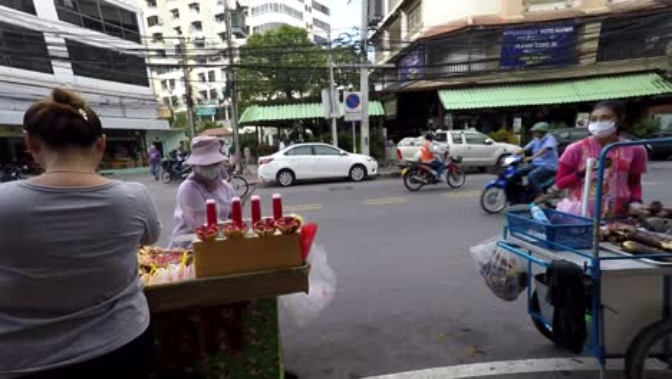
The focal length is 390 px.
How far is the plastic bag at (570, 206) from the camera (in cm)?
260.5
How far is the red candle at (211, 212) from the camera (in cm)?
177.4
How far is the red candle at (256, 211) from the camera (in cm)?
177.2
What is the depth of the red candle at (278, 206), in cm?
181.2
